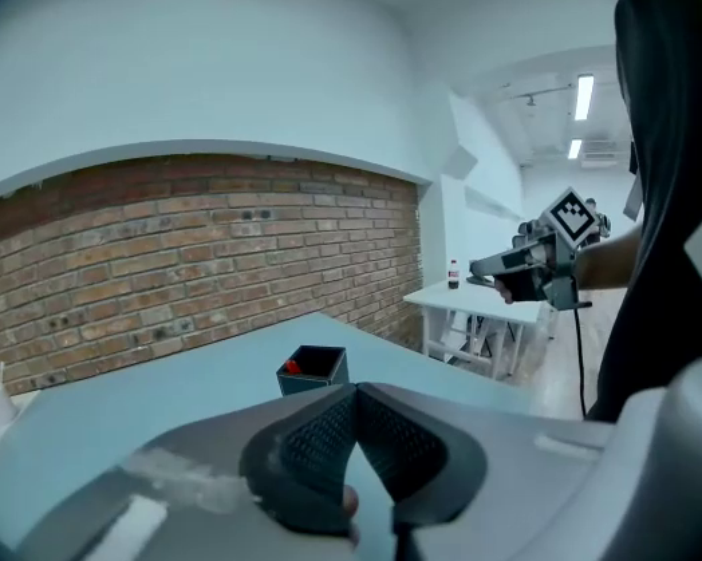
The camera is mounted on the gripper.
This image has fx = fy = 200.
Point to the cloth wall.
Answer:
Not found
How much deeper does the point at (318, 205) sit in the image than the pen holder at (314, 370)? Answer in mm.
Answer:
About 500 millimeters
